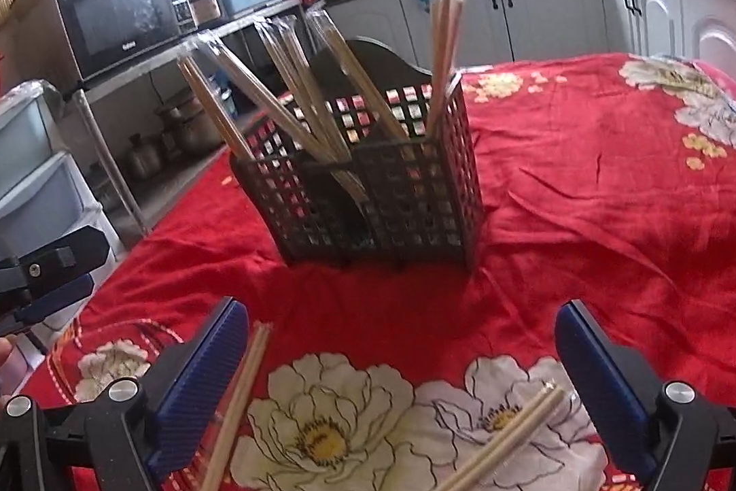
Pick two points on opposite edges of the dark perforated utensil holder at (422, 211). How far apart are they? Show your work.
Actual span: about 17.1 cm
Opposite edges: (355, 259), (359, 40)
Span in pixels = sqrt((359 - 355)^2 + (259 - 40)^2) = 219 px
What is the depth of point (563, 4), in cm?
144.1
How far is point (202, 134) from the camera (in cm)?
117.2
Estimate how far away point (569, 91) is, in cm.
49.4
